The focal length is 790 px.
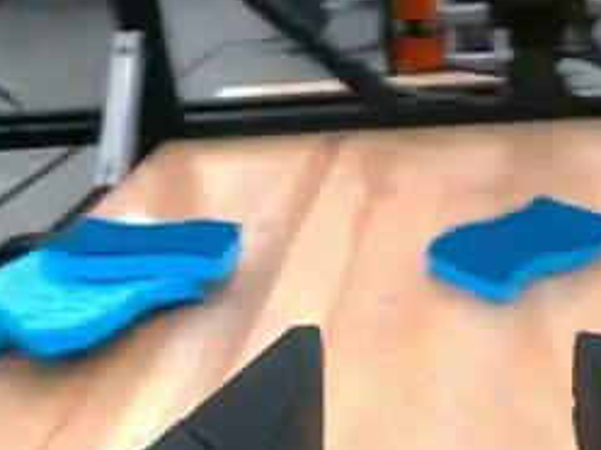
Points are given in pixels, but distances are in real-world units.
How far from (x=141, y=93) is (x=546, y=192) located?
1.275ft

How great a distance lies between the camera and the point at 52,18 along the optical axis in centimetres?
465.3

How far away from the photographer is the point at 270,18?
71.0 centimetres

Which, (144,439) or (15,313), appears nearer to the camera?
(144,439)

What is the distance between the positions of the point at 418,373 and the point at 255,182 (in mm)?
305

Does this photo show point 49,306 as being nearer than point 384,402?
No

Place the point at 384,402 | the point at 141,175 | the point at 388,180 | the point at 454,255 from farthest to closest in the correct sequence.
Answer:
the point at 141,175, the point at 388,180, the point at 454,255, the point at 384,402

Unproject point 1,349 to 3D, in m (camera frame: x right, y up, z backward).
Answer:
(-0.167, -0.070, -0.460)

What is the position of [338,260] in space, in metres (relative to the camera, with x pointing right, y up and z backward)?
(0.025, -0.022, -0.503)

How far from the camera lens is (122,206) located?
64.0cm

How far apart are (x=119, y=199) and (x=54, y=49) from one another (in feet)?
12.969

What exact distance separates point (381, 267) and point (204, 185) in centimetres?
22.3

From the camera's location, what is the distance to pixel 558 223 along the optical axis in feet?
1.547

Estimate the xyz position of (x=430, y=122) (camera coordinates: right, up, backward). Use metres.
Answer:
(0.120, 0.095, -0.716)

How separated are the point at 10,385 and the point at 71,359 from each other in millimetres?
33

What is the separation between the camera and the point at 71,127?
80.5cm

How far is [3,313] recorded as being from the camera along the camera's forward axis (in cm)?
44.4

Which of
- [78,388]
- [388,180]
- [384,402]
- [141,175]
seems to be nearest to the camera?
[384,402]

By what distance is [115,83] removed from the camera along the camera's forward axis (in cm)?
72.6

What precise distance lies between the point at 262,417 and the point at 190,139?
711 mm

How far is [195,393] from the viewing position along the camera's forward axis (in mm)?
396

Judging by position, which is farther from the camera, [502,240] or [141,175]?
[141,175]

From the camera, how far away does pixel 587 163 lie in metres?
0.591
